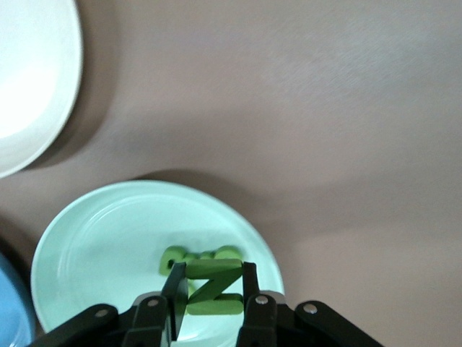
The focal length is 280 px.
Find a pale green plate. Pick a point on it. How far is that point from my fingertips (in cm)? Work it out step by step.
Where the fingertips would meet: at (214, 276), depth ≈ 16.4 cm
Pale green plate: at (98, 253), depth ≈ 23.9 cm
Ahead = object depth - fingertip depth = 23.9 - 16.4 = 7.5 cm
Right of the fingertips ≈ -10.5 cm
Down from the fingertips ≈ 0.8 cm
Total distance = √(ahead² + right² + down²) = √(7.5² + (-10.5)² + 0.8²) = 12.9 cm
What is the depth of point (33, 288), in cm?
22.5
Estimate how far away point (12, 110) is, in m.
0.215
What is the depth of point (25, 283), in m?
0.255
